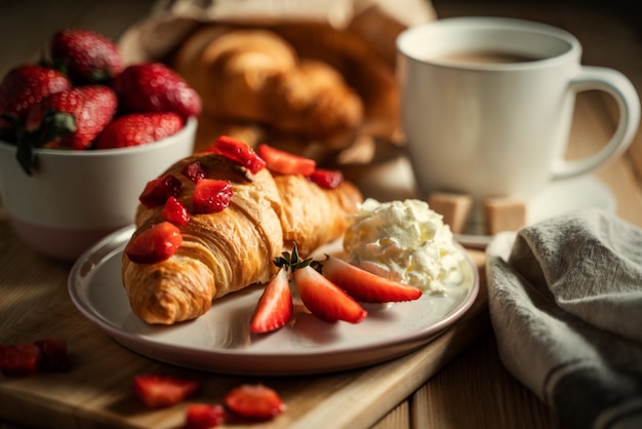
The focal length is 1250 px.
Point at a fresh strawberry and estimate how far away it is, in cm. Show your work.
Location: (366, 283)
Edges: (323, 269), (418, 298)
Apparent size = √((418 - 323)² + (298 - 269)²) = 99 px
Real size ≈ 4.9 cm
Distance from the camera = focal length · real size / apparent size = 1250 · 4.9 / 99 = 61.9 cm
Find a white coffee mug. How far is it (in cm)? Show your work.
Location: (499, 106)
Edges: (401, 95), (639, 118)
Apparent size = √((639 - 401)² + (118 - 95)²) = 239 px
Real size ≈ 14.7 cm
Distance from the camera = focal length · real size / apparent size = 1250 · 14.7 / 239 = 76.9 cm
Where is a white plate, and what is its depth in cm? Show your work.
Location: (259, 350)
Edges: (75, 304), (453, 322)
Apparent size = √((453 - 75)² + (322 - 304)²) = 378 px
Real size ≈ 17.9 cm
Distance from the camera = focal length · real size / apparent size = 1250 · 17.9 / 378 = 59.2 cm
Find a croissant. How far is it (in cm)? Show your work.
Location: (233, 237)
Edges: (128, 293), (348, 182)
Apparent size = √((348 - 128)² + (293 - 182)²) = 246 px
Real size ≈ 12.3 cm
Distance from the camera = focal length · real size / apparent size = 1250 · 12.3 / 246 = 62.5 cm
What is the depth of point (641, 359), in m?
0.56
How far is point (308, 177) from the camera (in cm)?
70.0
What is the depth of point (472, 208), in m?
0.79
